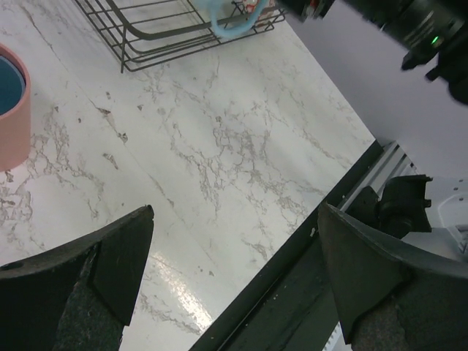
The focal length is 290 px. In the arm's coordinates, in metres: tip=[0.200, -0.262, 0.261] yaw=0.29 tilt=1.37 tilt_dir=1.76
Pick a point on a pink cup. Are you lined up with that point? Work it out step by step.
Pink cup: pixel (15, 122)
Spot straight below the gripper: (143, 272)
Offset right in the image: about -0.143 m
Offset up in the image: about 0.100 m
Image right, in the arm's axes = (cos(yaw), sin(yaw)) = (cos(0.29), sin(0.29)) = (0.958, 0.286)
Image up, in the arm's axes = (-sin(yaw), cos(yaw)) = (-0.286, 0.958)
Move = offset right * image right + offset up * image up = -0.143 * (0.958, 0.286) + 0.100 * (-0.286, 0.958) = (-0.166, 0.055) m
Goal = tip + move = (0.200, -0.262) + (-0.166, 0.055) = (0.034, -0.207) m
Distance to move = sqrt((-0.166)^2 + 0.055^2) = 0.175 m
Lined up (within 0.02 m)? 0.175 >= 0.02, so no
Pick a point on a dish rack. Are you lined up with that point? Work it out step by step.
Dish rack: pixel (134, 32)
Spot straight below the gripper: (143, 272)
Offset right in the image: about -0.071 m
Offset up in the image: about 0.250 m
Image right, in the arm's axes = (cos(yaw), sin(yaw)) = (cos(0.29), sin(0.29)) = (0.958, 0.286)
Image up, in the arm's axes = (-sin(yaw), cos(yaw)) = (-0.286, 0.958)
Move = offset right * image right + offset up * image up = -0.071 * (0.958, 0.286) + 0.250 * (-0.286, 0.958) = (-0.140, 0.219) m
Goal = tip + move = (0.200, -0.262) + (-0.140, 0.219) = (0.060, -0.043) m
Distance to move = sqrt((-0.140)^2 + 0.219^2) = 0.260 m
Lined up (within 0.02 m)? 0.260 >= 0.02, so no
